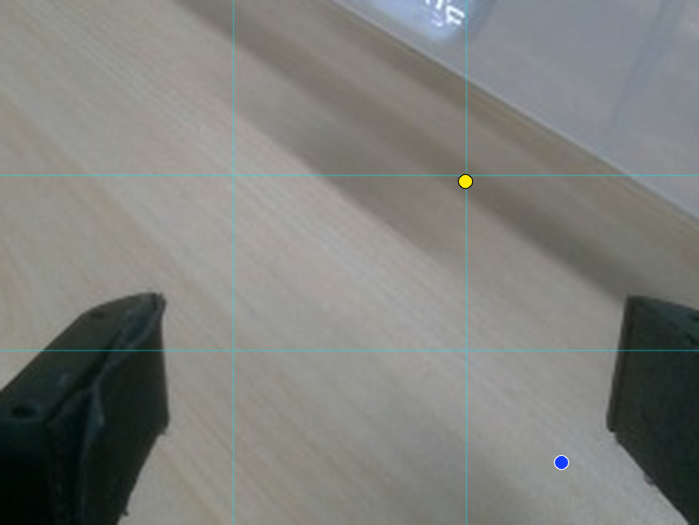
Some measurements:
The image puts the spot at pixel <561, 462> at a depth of 0.145 m.
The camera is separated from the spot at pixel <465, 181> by 0.184 m.
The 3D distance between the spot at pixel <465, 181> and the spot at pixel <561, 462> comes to 0.081 m.
